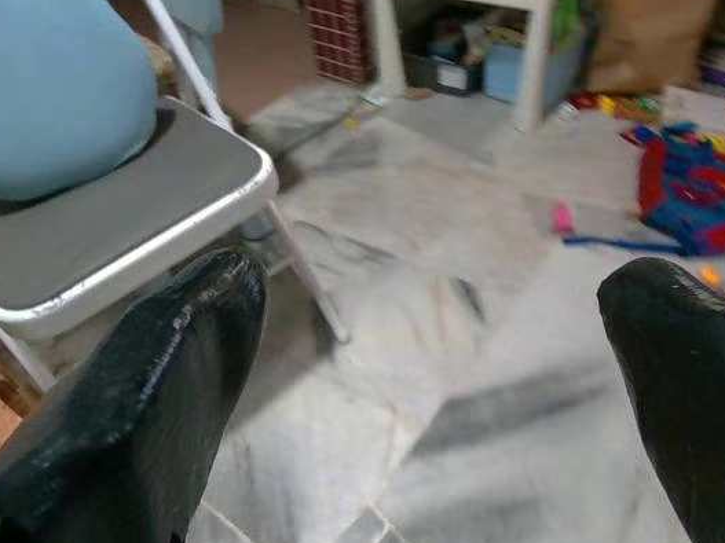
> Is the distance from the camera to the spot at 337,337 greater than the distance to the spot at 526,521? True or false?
true
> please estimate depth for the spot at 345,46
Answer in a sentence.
It's roughly 1514 mm from the lens.
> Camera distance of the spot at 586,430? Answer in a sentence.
The camera is 868 mm from the spot at 586,430.
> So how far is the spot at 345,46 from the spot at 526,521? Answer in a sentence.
That's roughly 1243 mm.
